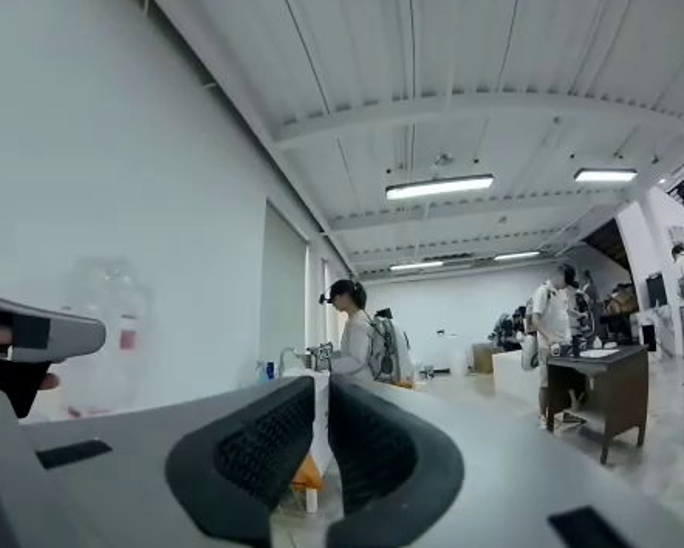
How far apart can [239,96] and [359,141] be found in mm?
1218

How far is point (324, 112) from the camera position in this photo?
5.705 ft

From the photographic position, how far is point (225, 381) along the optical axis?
1.289 metres

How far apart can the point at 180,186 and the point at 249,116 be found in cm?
85.5

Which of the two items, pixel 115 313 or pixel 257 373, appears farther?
pixel 257 373

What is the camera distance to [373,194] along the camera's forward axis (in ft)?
10.056

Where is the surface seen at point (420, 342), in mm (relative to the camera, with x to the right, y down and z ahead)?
(1774, 1563, 5138)

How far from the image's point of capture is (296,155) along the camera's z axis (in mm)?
2219

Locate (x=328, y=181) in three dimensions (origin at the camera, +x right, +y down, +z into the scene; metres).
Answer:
(-0.152, -1.126, 2.730)

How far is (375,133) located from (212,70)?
149.6 centimetres

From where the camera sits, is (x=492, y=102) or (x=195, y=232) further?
(x=492, y=102)

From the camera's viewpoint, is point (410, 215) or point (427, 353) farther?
point (427, 353)

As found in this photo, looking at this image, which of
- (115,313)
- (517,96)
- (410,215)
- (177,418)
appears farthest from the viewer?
(410,215)

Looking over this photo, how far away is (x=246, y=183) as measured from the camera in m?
1.716

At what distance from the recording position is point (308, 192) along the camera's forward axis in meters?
2.687

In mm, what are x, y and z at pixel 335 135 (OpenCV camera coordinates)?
(-45, -1158, 1772)

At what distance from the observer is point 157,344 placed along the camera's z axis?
0.859 m

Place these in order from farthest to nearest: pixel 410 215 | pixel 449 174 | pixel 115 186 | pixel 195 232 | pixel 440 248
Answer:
pixel 440 248 > pixel 410 215 > pixel 449 174 > pixel 195 232 > pixel 115 186

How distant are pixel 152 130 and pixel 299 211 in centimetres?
214.4

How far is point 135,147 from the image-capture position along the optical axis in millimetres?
744

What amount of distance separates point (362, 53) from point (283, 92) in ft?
2.187

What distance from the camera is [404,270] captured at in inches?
199.99

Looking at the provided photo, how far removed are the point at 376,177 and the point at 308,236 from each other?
124.1 centimetres
